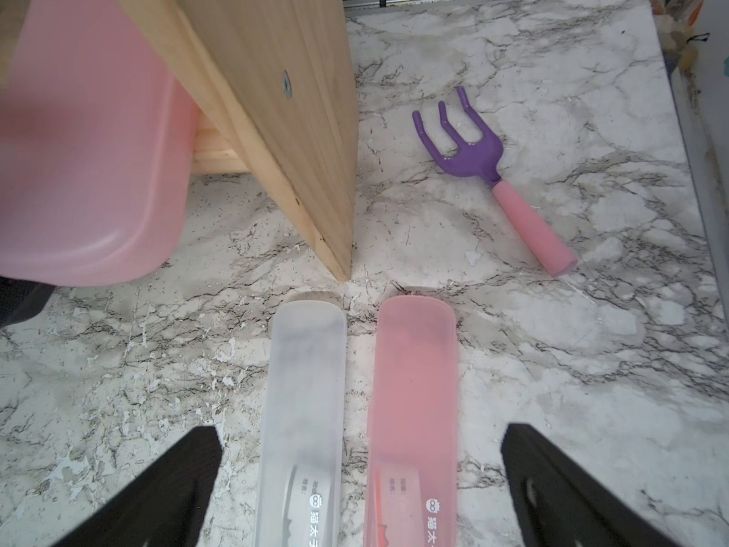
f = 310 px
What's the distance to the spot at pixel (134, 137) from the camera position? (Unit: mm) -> 101 mm
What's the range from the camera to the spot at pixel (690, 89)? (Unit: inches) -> 15 in
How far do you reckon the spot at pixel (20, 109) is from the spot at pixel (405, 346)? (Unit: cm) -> 27 cm
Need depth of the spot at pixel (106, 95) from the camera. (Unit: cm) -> 11 cm
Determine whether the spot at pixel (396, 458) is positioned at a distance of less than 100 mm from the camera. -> no
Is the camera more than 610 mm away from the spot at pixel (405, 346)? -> no
